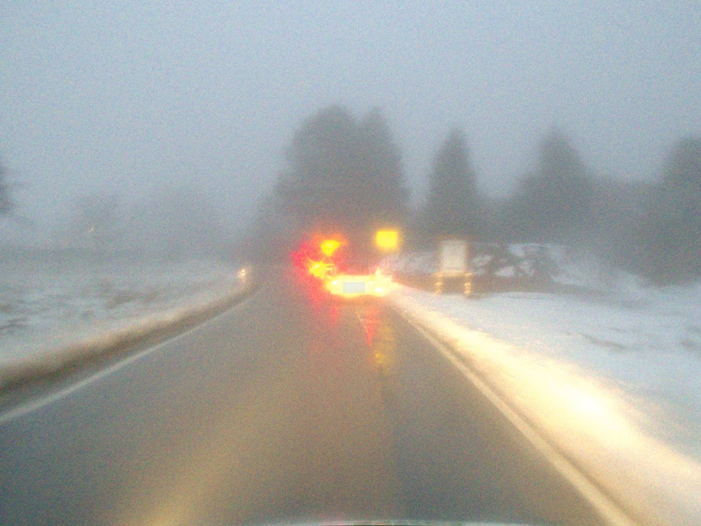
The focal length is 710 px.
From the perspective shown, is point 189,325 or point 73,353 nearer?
point 73,353

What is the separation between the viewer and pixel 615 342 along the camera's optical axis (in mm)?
13793

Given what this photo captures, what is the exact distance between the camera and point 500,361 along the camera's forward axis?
1072cm

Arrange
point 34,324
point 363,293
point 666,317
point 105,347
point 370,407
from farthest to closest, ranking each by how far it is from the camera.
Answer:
point 363,293
point 666,317
point 34,324
point 105,347
point 370,407

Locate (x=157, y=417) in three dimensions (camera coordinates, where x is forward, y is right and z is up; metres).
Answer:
(6.90, -1.86, -1.42)

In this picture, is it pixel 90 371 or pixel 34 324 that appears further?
pixel 34 324

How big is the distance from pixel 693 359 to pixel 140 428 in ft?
30.3

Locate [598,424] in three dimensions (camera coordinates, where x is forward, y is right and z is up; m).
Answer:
(6.43, 2.27, -1.41)

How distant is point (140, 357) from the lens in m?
11.4

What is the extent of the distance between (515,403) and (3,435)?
5.05 m

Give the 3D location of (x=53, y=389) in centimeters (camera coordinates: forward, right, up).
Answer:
(874, -361, -146)

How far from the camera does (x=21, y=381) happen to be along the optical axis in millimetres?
9172

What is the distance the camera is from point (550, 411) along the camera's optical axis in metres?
7.16

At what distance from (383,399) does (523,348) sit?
13.8 ft

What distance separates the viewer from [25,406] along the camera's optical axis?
24.8ft

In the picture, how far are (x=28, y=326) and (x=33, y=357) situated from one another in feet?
20.3

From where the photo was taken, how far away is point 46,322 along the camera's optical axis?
17.2 m

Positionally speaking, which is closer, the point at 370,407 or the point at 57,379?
the point at 370,407

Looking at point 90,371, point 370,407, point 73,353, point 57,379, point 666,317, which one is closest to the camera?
point 370,407

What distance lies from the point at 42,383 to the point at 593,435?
21.6 ft

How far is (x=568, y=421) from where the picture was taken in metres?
6.72

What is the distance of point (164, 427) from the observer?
6.50m

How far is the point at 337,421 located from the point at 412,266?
27.7 m
